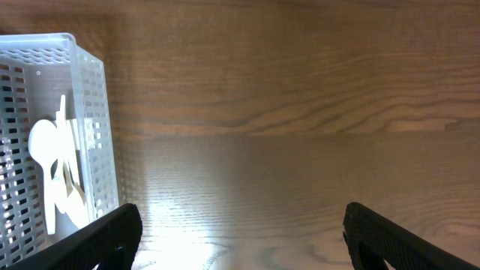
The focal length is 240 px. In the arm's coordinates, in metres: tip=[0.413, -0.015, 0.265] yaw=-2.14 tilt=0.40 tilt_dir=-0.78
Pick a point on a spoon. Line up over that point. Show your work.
Spoon: pixel (43, 132)
Where the gripper would land: (222, 149)
Error right in the picture ≈ -0.251 m
Error up in the picture ≈ 0.026 m
Picture right, in the arm's axes = (cos(yaw), sin(yaw)) = (cos(-2.14), sin(-2.14)) = (-0.539, -0.842)
Picture up, in the arm's axes = (-sin(yaw), cos(yaw)) = (0.842, -0.539)
Move = error right · picture right + error up · picture up = -0.251 · (-0.539, -0.842) + 0.026 · (0.842, -0.539) = (0.157, 0.197) m
New position = tip + move = (0.413, -0.015) + (0.157, 0.197) = (0.570, 0.182) m
Length of the move = √(0.157² + 0.197²) = 0.252 m
Already lined up (within 0.02 m)? 0.252 ≥ 0.02, so no
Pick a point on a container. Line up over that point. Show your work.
Container: pixel (49, 68)
Where the gripper would land: (222, 149)
Error right in the picture ≈ -0.246 m
Error up in the picture ≈ 0.116 m
Picture right, in the arm's axes = (cos(yaw), sin(yaw)) = (cos(-2.14), sin(-2.14)) = (-0.539, -0.842)
Picture up, in the arm's axes = (-sin(yaw), cos(yaw)) = (0.842, -0.539)
Move = error right · picture right + error up · picture up = -0.246 · (-0.539, -0.842) + 0.116 · (0.842, -0.539) = (0.230, 0.145) m
New position = tip + move = (0.413, -0.015) + (0.230, 0.145) = (0.643, 0.130) m
Length of the move = √(0.230² + 0.145²) = 0.272 m
Already lined up (within 0.02 m)? 0.272 ≥ 0.02, so no
